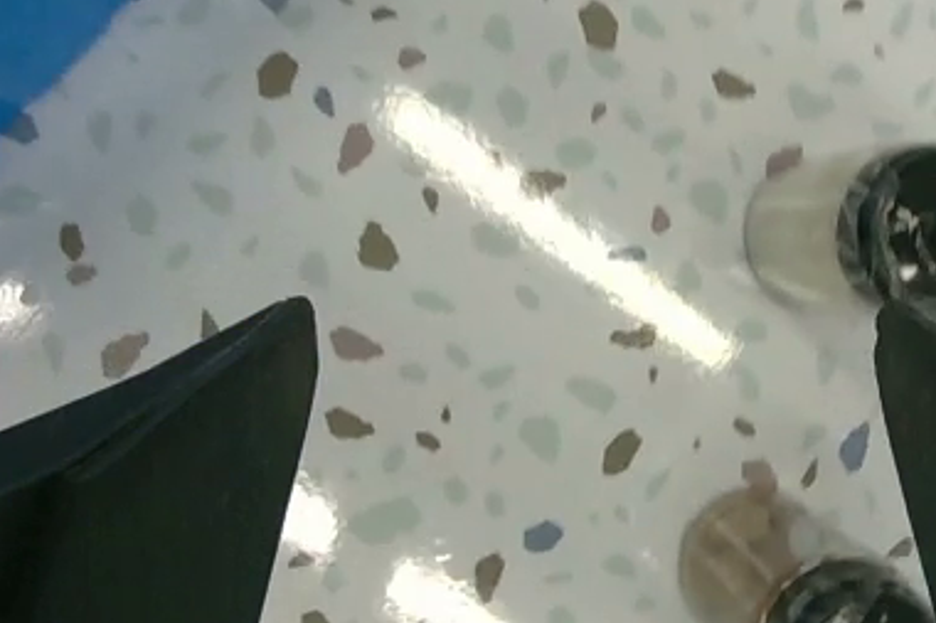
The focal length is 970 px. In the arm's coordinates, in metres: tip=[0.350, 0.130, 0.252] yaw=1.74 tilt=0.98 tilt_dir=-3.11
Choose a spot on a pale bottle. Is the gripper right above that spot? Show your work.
Pale bottle: pixel (917, 235)
Going straight down, the gripper lands at: (484, 305)
Error right in the picture ≈ 0.126 m
Error up in the picture ≈ 0.022 m
Picture right, in the arm's axes = (cos(yaw), sin(yaw)) = (cos(1.74), sin(1.74)) = (-0.168, 0.986)
Picture up, in the arm's axes = (-sin(yaw), cos(yaw)) = (-0.986, -0.168)
Move = error right × picture right + error up × picture up = 0.126 × (-0.168, 0.986) + 0.022 × (-0.986, -0.168) = (-0.043, 0.121) m
Target = tip + move = (0.350, 0.130) + (-0.043, 0.121) = (0.307, 0.251) m
Length of the move = √((-0.043)² + 0.121²) = 0.128 m
Lined up (within 0.02 m)? 0.128 ≥ 0.02, so no
